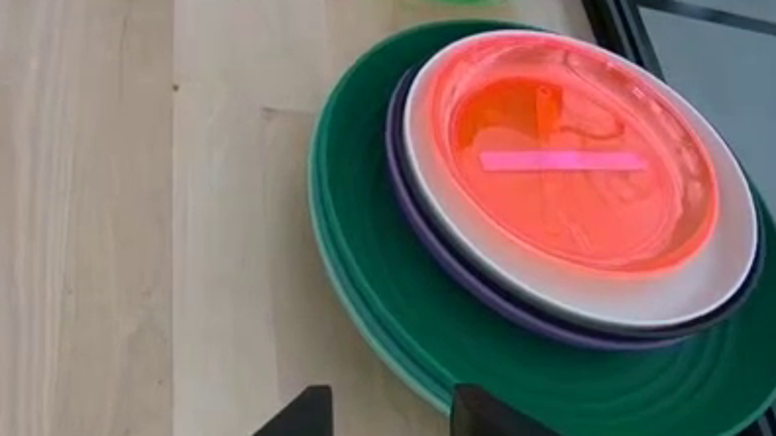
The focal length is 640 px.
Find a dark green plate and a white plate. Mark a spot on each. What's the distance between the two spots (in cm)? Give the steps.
Dark green plate: pixel (666, 401), depth: about 28.3 cm
White plate: pixel (653, 303), depth: about 28.1 cm
Gap across the image: about 4.4 cm
Depth gap = 28.3 - 28.1 = 0.2 cm
Straight-line distance = sqrt(gap across the image^2 + depth gap^2) = sqrt(4.4^2 + 0.2^2) = 4.4 cm
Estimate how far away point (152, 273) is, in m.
0.30
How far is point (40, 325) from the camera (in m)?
0.27
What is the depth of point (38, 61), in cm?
32.8
